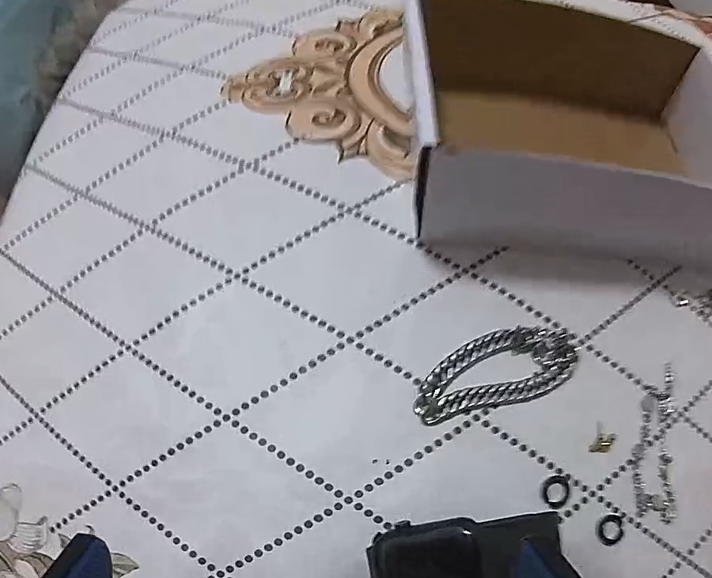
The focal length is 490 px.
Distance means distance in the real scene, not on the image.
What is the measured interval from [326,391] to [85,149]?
0.743ft

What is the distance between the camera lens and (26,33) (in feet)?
0.907

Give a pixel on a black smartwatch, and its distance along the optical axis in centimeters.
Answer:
[433, 569], 13.1 centimeters

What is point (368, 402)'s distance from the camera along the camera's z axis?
19.9 cm

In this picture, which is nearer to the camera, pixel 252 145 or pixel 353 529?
pixel 353 529

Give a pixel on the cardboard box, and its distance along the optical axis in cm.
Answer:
(588,121), 26.3 cm

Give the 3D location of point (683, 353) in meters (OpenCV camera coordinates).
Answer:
(0.166, 0.022, 0.203)

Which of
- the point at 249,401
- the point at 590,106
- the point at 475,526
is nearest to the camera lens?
the point at 475,526

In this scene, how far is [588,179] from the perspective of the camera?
17.0 cm

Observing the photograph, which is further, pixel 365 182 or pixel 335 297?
pixel 365 182

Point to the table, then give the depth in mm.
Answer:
(226, 334), 215 mm

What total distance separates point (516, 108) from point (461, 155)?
0.129 m

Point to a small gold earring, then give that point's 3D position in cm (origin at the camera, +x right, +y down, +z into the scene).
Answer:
[605, 443], at (11.2, 6.1, 18.6)

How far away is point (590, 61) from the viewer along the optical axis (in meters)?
0.241

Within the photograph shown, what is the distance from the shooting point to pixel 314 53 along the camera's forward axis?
297mm

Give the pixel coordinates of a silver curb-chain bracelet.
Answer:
(496, 376)

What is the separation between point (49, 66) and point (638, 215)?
444mm

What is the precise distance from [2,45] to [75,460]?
0.302m

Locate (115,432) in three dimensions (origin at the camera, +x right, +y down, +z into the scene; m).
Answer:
(-0.111, 0.063, 0.197)

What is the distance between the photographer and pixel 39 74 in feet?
1.030

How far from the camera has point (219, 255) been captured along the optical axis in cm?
23.3

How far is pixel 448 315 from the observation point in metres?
0.214
